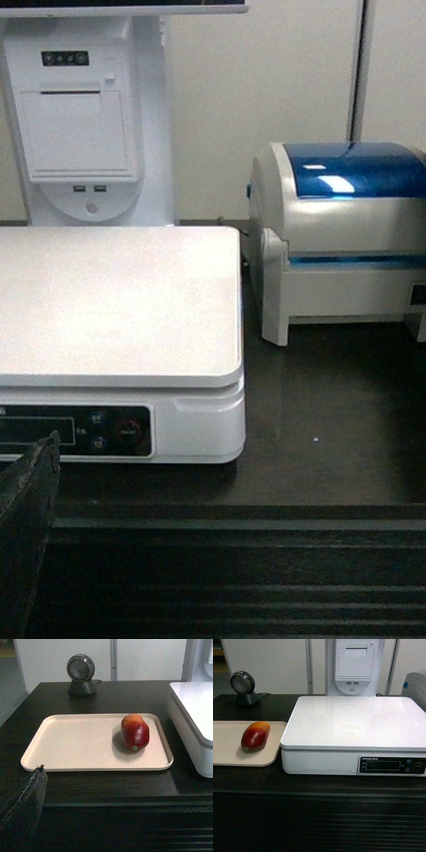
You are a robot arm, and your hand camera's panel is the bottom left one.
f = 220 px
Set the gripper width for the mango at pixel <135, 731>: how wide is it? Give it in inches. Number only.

2.3

